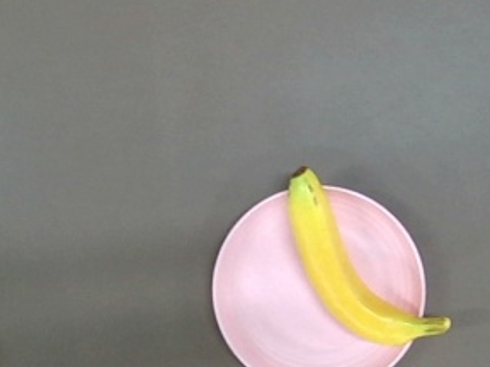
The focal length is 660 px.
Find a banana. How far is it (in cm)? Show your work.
Position in the image: (341, 289)
Endpoints: (288, 206), (410, 338)
Size in the image = √((410 - 288)² + (338 - 206)²) = 180 px
True size ≈ 16.3 cm
Distance from the camera = focal length · true size / size in the image = 660 · 16.3 / 180 = 59.8 cm
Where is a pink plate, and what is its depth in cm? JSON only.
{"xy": [278, 327], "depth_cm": 63.1}
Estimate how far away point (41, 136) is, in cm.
63.7
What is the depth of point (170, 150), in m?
0.63
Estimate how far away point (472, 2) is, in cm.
61.6
